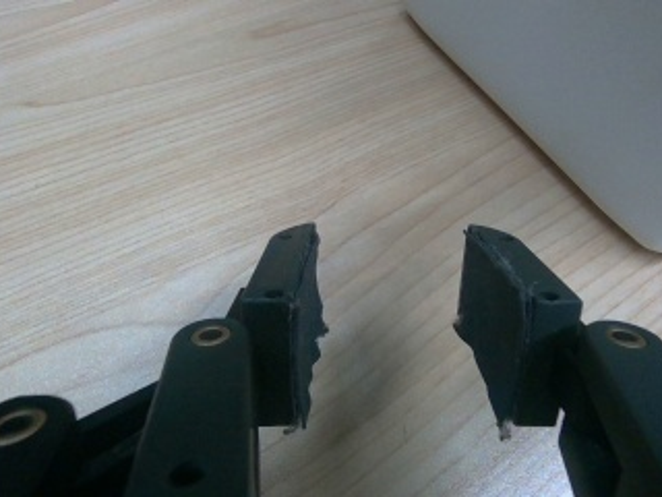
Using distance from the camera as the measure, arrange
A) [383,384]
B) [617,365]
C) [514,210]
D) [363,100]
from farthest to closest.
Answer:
[363,100] > [514,210] > [383,384] > [617,365]

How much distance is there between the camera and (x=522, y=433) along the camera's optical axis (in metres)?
0.12

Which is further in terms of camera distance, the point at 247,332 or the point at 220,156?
the point at 220,156

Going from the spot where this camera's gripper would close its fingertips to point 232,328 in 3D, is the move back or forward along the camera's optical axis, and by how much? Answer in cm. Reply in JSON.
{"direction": "back", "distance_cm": 3.8}

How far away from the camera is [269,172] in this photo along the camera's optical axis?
0.515 feet

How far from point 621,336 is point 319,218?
9.6 cm

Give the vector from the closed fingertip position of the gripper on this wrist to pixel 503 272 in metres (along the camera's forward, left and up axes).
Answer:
(-0.031, -0.017, -0.002)

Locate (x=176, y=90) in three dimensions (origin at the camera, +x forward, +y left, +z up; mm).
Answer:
(176, 60, 62)

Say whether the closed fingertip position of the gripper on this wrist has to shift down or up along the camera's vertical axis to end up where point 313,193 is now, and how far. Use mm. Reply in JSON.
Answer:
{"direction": "up", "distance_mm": 21}

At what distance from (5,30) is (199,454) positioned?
0.718ft

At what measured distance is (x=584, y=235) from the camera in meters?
0.14

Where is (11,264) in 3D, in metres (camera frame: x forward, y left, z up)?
(0.138, 0.096, -0.005)

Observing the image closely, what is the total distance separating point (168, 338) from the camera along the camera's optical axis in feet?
0.42

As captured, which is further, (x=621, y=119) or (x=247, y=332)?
(x=621, y=119)

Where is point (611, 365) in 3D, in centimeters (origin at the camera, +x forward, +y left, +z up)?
(6.2, -4.0, -1.7)

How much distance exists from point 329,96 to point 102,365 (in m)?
0.12

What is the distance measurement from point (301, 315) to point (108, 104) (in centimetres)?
13.9

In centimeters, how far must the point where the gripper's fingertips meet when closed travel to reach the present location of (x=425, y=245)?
3.6

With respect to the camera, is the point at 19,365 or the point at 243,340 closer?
the point at 243,340

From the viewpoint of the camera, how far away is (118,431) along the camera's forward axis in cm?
6.6

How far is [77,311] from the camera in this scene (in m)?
0.13

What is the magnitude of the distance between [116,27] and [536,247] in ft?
0.63

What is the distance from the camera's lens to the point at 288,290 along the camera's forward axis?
0.08m

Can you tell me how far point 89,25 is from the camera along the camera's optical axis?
19.5 cm

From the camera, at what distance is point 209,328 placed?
73 millimetres

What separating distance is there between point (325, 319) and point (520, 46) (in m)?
0.11

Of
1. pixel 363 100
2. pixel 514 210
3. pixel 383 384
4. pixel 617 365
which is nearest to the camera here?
pixel 617 365
